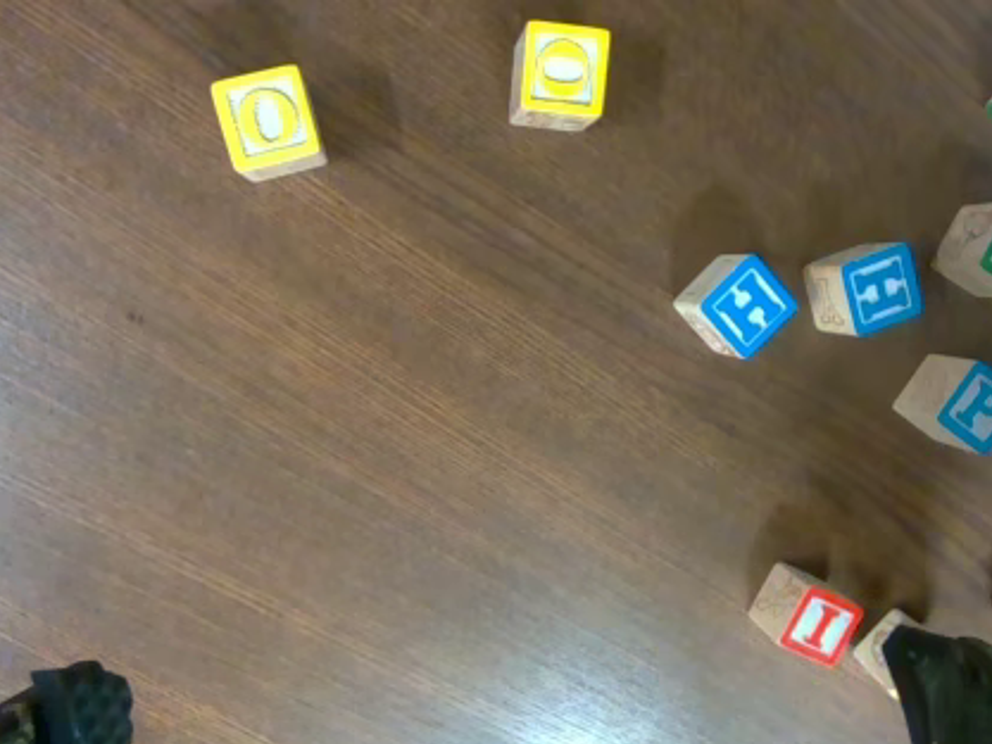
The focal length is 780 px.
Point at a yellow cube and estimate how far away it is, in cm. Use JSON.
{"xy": [265, 117], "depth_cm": 26.3}
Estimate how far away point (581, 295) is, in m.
0.320
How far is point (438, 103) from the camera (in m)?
0.298
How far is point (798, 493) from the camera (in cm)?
35.1
